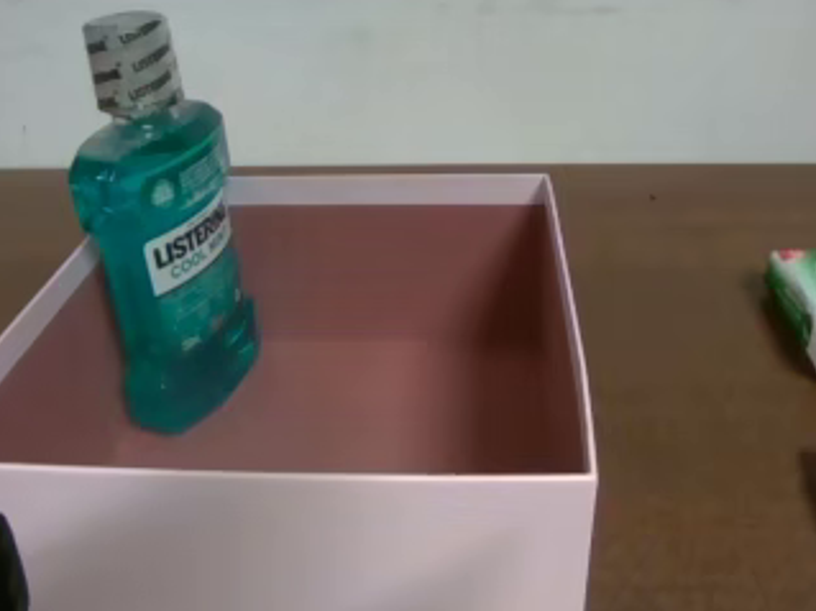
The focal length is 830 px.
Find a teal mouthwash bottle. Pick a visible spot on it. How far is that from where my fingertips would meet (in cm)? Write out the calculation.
Where the fingertips would meet: pixel (418, 560), depth ≈ 9.5 cm
Teal mouthwash bottle: pixel (152, 164), depth ≈ 31.3 cm
Ahead = object depth - fingertip depth = 31.3 - 9.5 = 21.8 cm
Right of the fingertips ≈ -10.1 cm
Down from the fingertips ≈ -6.9 cm
Straight-line distance = √(ahead² + right² + down²) = √(21.8² + (-10.1)² + (-6.9)²) = 25.0 cm
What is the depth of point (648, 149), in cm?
62.5
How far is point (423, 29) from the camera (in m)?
0.591
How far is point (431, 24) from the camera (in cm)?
58.9
